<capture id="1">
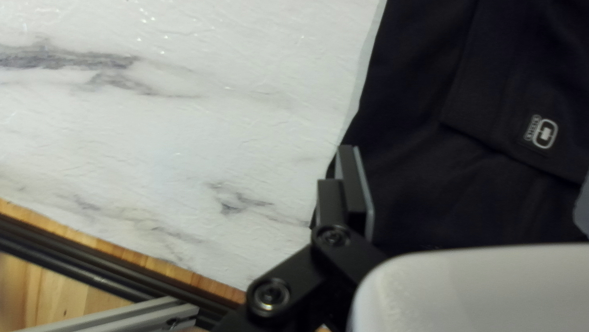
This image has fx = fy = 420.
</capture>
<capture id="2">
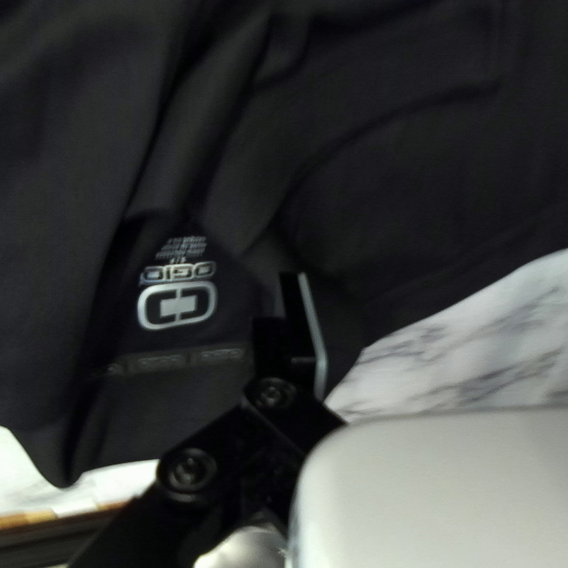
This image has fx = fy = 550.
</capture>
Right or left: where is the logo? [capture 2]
Left.
